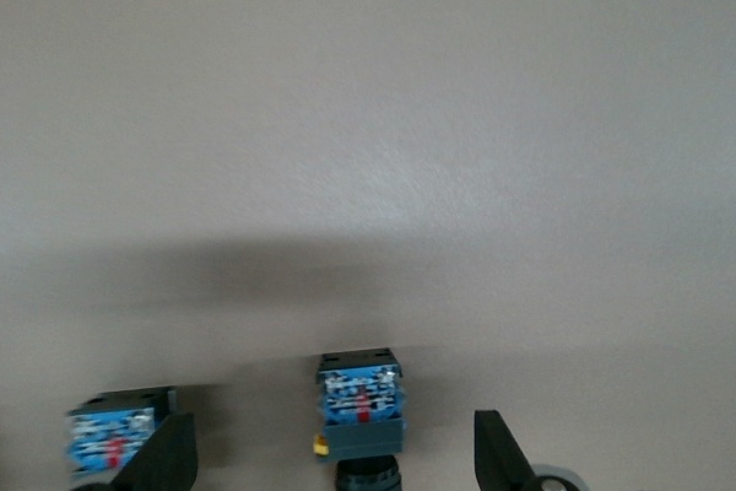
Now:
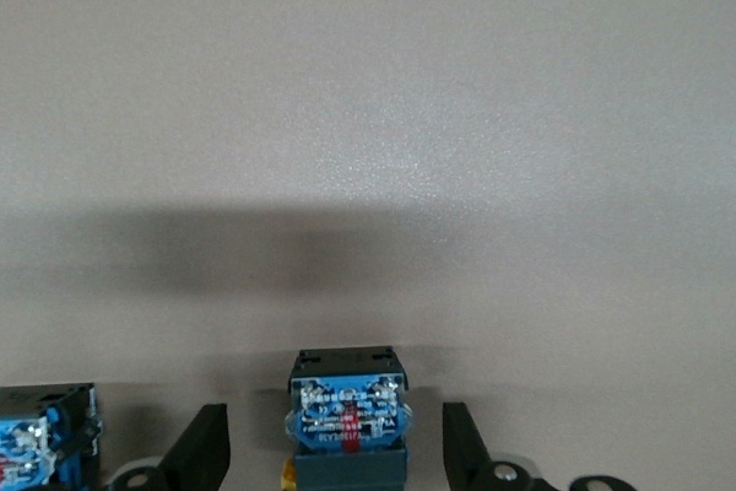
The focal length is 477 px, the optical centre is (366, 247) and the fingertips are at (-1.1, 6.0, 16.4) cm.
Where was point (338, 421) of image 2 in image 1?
[353, 400]
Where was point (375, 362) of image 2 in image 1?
[378, 358]
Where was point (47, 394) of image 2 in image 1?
[143, 394]
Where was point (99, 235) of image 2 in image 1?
[171, 273]
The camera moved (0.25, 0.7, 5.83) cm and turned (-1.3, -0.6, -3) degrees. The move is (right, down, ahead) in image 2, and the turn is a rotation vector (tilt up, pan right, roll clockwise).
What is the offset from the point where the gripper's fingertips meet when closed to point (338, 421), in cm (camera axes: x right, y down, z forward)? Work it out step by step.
Same point in image 1: (353, 400)
Lens distortion: small
Corrected for the turn = (353, 400) rotated by (1.3, 0.6, 3) degrees = (350, 387)
Shift in y = 387 - 421 = -34 px
Pixels from centre = 387 - 247 = 140 px
Depth = (focal length * move down - pixels from centre * move ahead) / shift = (477 * 0.7 - 140 * 5.83) / (-34) = (333.9 - 816.2) / (-34) = -482.3 / (-34) = 14.2 cm
Right of the camera = (x - centre x) * depth / focal length = (338 - 366) * 14.2 / 477 = -0.8 cm
Down from the camera = (y - centre y) * depth / focal length = (421 - 247) * 14.2 / 477 = 5.2 cm
Offset = (right, down, depth) - fingertips = (-0.8, 5.2, 14.2) - (-1.1, 6.0, 16.4) = (0.3, -0.8, -2.2) cm
Between the fingers? maybe
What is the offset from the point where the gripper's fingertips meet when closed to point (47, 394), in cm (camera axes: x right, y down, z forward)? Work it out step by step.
Same point in image 1: (143, 394)
Lens distortion: small
Corrected for the turn = (143, 394) rotated by (1.3, 0.6, 3) degrees = (143, 370)
Shift in x = 143 - 47 = 96 px
Pixels from centre = 143 - 366 = -223 px
Depth = (focal length * move right - pixels from centre * move ahead) / shift = (477 * 0.25 - (-223) * 5.83) / 96 = (119.25 - (-1300.09)) / 96 = 1419.34 / 96 = 14.8 cm
Right of the camera = (x - centre x) * depth / focal length = (47 - 366) * 14.8 / 477 = -9.9 cm
Down from the camera = (y - centre y) * depth / focal length = (394 - 247) * 14.8 / 477 = 4.6 cm
Offset = (right, down, depth) - fingertips = (-9.9, 4.6, 14.8) - (-1.1, 6.0, 16.4) = (-8.8, -1.4, -1.6) cm
Between the fingers? no
